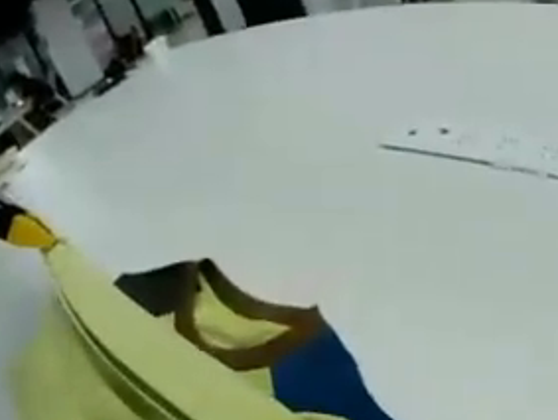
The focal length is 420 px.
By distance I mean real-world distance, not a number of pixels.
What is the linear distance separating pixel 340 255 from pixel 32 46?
6.372m

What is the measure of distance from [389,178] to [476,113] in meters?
0.140

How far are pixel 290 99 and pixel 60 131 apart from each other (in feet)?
3.722

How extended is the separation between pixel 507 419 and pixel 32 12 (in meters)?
6.630

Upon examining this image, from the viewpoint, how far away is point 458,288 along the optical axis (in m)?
0.253

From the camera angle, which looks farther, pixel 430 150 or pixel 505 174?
pixel 430 150

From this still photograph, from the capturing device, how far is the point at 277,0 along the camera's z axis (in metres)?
2.510

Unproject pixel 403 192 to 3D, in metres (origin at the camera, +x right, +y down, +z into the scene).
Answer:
(0.107, -0.017, 0.353)

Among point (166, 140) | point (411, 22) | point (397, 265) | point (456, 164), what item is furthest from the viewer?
point (411, 22)

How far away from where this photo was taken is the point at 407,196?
34.7 centimetres

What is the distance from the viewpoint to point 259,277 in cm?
34.0

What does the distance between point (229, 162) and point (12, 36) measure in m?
6.145

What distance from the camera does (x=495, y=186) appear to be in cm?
31.3

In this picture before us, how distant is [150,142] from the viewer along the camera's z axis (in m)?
0.736

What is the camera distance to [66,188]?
0.775 metres

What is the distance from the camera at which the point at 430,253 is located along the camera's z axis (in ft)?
0.940

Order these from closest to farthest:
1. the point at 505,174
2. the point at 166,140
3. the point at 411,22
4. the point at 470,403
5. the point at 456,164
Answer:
the point at 470,403, the point at 505,174, the point at 456,164, the point at 166,140, the point at 411,22

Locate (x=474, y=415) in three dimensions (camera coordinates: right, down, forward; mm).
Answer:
(102, 107, 184)

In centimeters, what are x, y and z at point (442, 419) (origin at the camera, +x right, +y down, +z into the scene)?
(8.6, 11.1, 19.0)

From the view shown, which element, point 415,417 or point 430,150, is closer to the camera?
point 415,417

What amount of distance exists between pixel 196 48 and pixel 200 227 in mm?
1168

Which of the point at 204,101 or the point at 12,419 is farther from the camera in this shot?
the point at 204,101

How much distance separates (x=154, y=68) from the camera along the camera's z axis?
1457 mm
